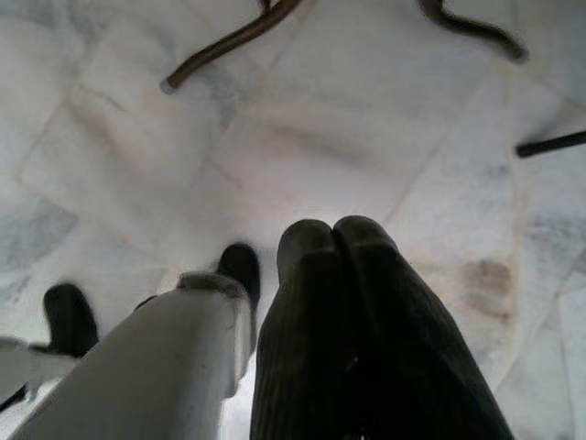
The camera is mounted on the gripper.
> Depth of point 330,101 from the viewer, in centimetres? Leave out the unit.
60.9
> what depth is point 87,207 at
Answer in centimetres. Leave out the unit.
61.4
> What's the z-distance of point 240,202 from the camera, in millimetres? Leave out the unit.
623
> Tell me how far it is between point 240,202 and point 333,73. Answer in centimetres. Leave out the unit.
26.2
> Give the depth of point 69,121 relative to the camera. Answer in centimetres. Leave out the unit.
61.4
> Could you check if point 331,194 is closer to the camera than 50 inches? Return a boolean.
true
